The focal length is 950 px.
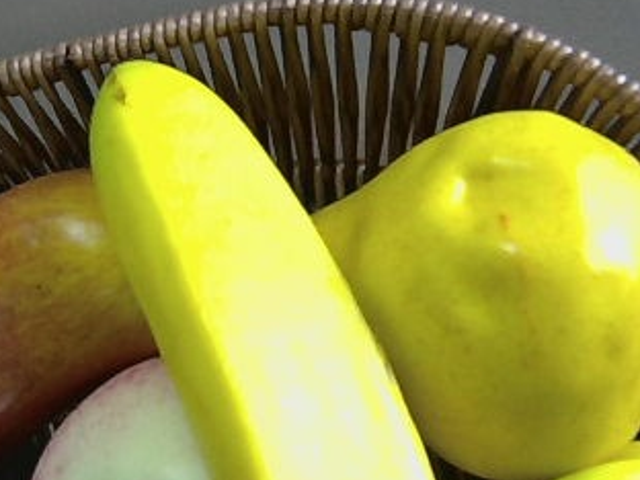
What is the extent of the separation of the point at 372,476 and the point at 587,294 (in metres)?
0.051

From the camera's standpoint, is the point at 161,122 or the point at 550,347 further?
the point at 161,122

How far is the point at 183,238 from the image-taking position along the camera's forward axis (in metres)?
0.179

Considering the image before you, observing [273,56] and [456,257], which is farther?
[273,56]

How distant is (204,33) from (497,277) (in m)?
0.097

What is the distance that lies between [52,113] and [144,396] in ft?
0.292

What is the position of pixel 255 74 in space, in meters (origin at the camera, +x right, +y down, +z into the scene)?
(-0.016, -0.041, 0.239)

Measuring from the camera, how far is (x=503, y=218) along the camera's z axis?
179mm

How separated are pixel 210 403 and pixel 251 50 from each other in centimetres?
10.2

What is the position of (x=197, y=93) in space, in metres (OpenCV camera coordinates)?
(-0.026, -0.032, 0.205)

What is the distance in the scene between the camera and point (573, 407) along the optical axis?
18.0cm

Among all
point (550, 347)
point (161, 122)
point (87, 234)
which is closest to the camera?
point (550, 347)

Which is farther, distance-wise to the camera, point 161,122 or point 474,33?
point 474,33

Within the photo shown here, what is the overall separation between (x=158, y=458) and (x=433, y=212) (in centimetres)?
7.3

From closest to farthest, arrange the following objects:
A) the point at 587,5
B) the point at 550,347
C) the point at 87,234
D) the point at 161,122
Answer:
the point at 550,347 → the point at 161,122 → the point at 87,234 → the point at 587,5

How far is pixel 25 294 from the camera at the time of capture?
0.702ft

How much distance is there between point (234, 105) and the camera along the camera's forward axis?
0.801 ft

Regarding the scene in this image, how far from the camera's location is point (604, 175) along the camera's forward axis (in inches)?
7.32

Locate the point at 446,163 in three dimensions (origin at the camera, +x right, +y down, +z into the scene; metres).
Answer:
(0.024, -0.015, 0.189)

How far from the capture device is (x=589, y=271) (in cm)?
17.6

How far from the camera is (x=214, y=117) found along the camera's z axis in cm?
19.9

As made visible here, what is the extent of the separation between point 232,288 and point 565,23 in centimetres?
13.2

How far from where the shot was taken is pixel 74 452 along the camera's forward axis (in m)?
0.195
